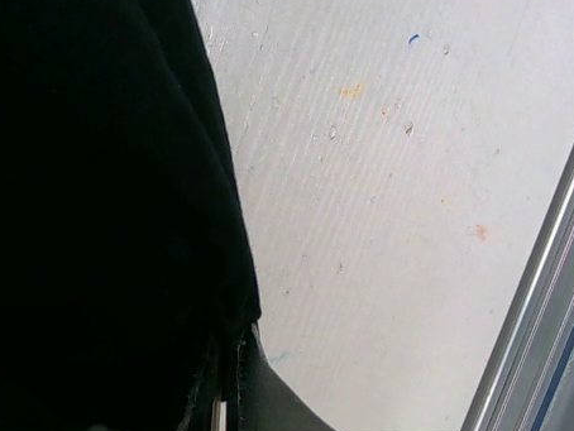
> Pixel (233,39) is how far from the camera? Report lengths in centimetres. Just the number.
13.7
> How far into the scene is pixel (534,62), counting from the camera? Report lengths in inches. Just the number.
8.6
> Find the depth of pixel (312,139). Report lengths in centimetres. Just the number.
16.0
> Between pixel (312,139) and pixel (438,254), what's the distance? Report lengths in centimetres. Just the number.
8.5
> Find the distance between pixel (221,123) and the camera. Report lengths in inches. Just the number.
5.5
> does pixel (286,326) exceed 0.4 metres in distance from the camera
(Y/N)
N.
